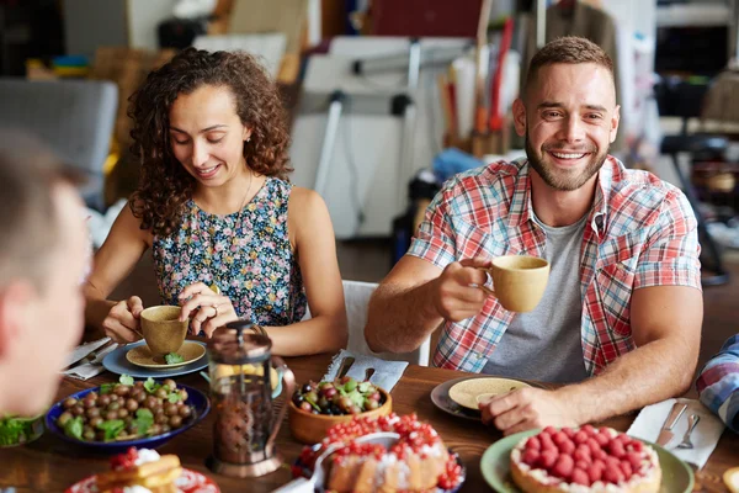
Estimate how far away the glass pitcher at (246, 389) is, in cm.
115.0
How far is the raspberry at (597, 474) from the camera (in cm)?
102.5
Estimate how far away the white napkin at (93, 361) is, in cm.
154.4
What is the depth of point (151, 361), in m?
1.561
